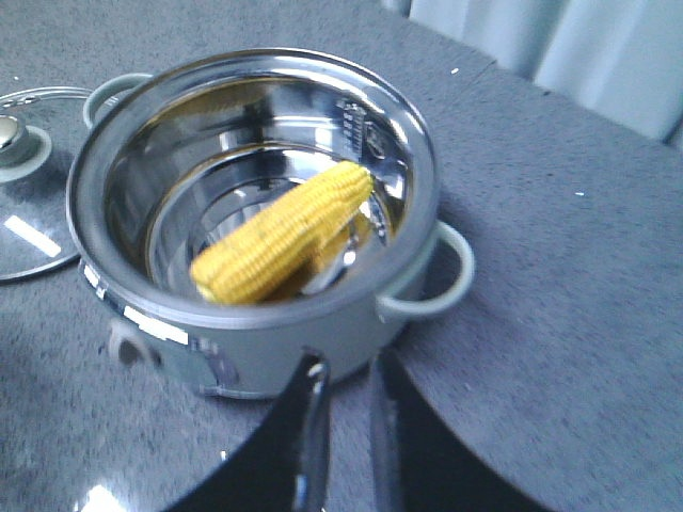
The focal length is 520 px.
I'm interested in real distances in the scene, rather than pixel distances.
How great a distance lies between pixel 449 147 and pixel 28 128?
409mm

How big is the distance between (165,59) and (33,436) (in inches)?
16.98

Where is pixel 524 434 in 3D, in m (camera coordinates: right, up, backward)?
(0.130, -0.138, -0.382)

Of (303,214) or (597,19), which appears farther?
(597,19)

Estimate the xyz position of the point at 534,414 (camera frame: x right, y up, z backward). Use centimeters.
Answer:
(14.0, -12.6, -39.1)

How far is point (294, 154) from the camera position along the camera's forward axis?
44.6 cm

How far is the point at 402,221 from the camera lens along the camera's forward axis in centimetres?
32.9

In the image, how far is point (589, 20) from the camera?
1.659 feet

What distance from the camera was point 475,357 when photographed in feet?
1.363

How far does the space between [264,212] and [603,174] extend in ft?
1.153

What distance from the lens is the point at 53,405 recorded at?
1.280 feet

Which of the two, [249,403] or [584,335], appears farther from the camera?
[584,335]

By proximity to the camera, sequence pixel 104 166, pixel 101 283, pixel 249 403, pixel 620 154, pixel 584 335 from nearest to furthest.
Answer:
pixel 101 283, pixel 104 166, pixel 249 403, pixel 584 335, pixel 620 154

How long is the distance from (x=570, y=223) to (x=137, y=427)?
40.6cm

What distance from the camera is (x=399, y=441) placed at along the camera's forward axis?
0.245 feet

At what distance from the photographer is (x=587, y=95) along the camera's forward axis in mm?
559

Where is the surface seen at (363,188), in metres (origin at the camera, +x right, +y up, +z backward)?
(0.013, 0.043, -0.395)

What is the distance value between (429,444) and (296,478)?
0.064ft

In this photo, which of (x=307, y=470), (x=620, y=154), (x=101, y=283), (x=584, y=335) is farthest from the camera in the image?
(x=620, y=154)

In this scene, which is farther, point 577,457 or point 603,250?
point 603,250

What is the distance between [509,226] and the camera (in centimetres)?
48.7

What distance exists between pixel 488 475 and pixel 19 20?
0.800 metres

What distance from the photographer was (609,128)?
1.828 feet
